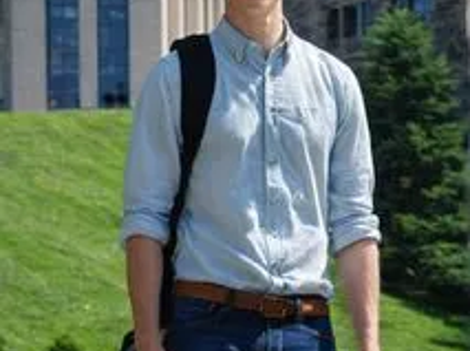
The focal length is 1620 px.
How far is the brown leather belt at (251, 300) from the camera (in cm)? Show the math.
Edges: (175, 294), (329, 311)
Physical size ~ 34.7 cm
Size in the image = sqrt((329 - 175)**2 + (311 - 294)**2) = 155 px
Depth = focal length * physical size / size in the image = 1620 * 34.7 / 155 = 362.7 cm
